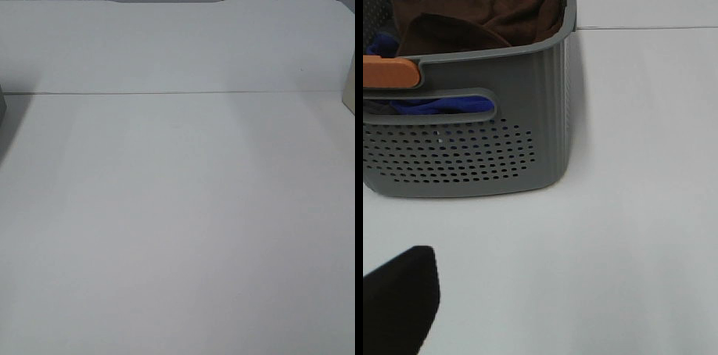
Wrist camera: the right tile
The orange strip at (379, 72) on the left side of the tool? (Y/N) Y
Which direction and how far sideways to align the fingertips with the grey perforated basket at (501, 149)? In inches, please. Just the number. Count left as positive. +3.4
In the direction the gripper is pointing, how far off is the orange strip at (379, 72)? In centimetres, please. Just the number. 20.0
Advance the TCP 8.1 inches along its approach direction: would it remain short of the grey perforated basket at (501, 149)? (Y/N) Y
